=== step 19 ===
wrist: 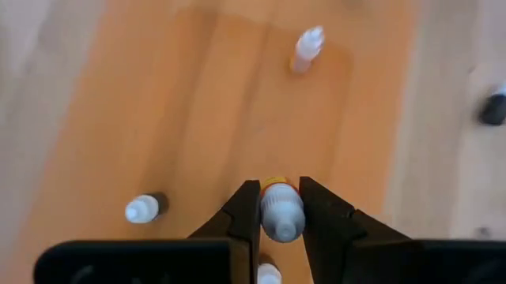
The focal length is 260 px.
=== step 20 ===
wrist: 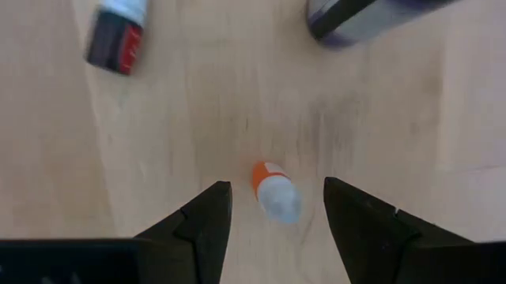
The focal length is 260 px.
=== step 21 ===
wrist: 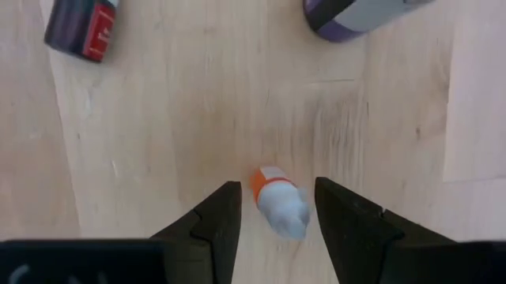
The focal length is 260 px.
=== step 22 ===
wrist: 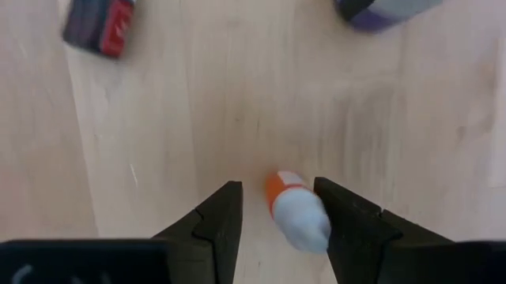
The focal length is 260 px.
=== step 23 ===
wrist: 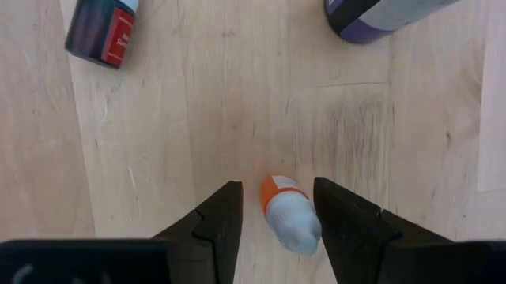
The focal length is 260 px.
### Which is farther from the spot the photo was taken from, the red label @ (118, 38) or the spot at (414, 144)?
The spot at (414, 144).

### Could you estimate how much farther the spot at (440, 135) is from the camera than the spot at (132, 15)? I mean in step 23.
2.0 cm.

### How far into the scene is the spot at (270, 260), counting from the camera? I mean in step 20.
14.1 cm.

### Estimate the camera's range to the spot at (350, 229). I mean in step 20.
8.3 cm.

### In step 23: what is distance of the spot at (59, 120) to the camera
10.1 cm.

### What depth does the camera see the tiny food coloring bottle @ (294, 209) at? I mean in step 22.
7.5 cm.

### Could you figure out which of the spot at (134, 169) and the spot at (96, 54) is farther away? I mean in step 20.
The spot at (134, 169).

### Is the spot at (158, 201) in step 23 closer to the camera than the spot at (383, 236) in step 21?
No.

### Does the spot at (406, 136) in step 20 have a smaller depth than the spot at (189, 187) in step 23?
No.

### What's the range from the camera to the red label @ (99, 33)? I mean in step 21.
9.3 cm.

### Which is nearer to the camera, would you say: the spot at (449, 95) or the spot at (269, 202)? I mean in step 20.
The spot at (269, 202).

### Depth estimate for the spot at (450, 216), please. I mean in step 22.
11.6 cm.

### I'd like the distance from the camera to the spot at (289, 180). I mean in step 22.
9.5 cm.

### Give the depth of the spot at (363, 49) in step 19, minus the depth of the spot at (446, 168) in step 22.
11.6 cm.

